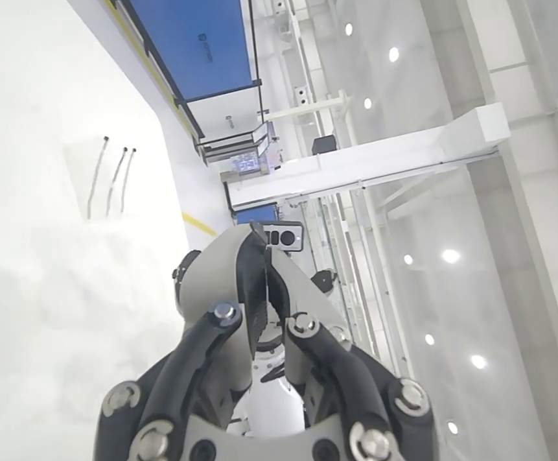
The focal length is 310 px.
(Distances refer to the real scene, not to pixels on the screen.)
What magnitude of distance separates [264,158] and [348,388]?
4.504m

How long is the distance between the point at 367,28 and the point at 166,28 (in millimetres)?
3286

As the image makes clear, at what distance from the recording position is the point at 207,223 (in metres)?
3.558

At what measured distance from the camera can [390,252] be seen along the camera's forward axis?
5.175 m

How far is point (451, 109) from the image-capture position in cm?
355.2

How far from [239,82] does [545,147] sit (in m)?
2.969

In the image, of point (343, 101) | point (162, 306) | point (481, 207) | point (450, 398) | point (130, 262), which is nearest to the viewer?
point (130, 262)

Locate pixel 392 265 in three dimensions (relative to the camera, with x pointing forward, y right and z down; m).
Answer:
(5.143, 1.963, 0.620)

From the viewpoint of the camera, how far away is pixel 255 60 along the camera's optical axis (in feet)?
10.039

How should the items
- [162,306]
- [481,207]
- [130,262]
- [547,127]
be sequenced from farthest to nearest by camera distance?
[481,207]
[547,127]
[162,306]
[130,262]

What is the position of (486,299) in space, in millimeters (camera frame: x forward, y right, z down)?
(3457, 2397, 808)

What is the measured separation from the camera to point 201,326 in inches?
3.39

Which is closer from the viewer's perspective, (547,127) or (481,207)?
(547,127)

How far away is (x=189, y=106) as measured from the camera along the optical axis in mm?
3464

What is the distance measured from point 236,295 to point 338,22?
19.798ft

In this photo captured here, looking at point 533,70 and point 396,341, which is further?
point 396,341

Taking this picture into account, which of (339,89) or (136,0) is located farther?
(339,89)

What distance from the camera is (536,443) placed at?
294.8cm

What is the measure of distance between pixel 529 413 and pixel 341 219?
3.617 meters

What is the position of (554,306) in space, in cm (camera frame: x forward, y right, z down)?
(254.7, 235.2, 64.9)

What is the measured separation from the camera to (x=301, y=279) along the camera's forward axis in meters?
0.113

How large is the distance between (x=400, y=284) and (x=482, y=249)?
174.5 centimetres

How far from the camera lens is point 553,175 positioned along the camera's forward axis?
265.4cm
